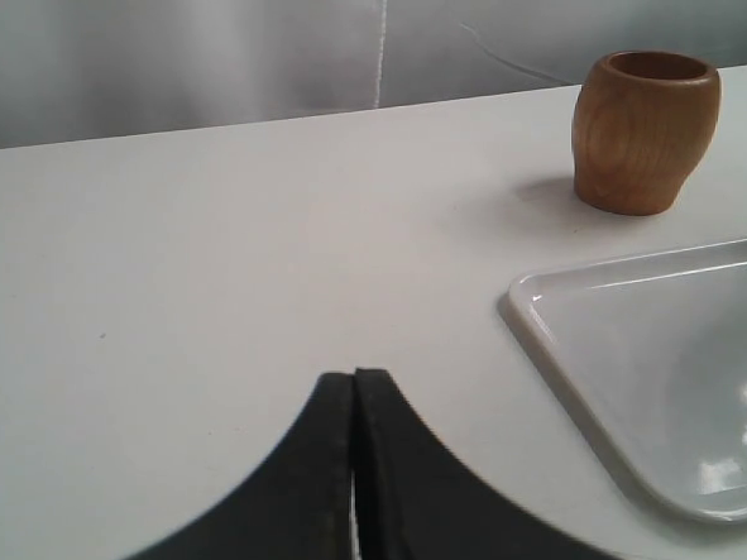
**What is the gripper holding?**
The gripper isn't holding anything.

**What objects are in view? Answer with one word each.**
cup, tray, gripper

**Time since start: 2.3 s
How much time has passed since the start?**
2.3 seconds

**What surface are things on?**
a plain white tabletop

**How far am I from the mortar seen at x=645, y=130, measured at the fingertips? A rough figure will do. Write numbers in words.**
Three hundred sixty-eight millimetres.

